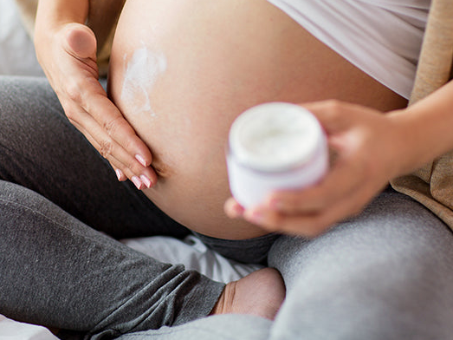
Input: How wide should I open the fingers to get around the white cream jar @ (275, 151) in centimeters? Leave out the unit.
Output: 6.7
